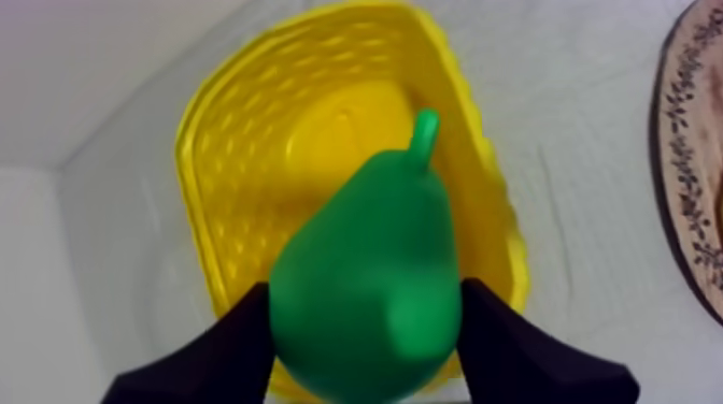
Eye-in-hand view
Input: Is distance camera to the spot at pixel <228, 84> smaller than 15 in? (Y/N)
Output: Y
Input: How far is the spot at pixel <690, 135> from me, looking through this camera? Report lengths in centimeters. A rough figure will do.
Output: 25 cm
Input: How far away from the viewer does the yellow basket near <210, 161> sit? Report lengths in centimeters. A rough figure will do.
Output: 29 cm
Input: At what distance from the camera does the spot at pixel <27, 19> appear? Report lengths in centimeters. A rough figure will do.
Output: 26 cm
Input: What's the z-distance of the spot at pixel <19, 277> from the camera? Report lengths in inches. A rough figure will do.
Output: 15 in
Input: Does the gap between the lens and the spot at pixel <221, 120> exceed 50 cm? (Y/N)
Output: N
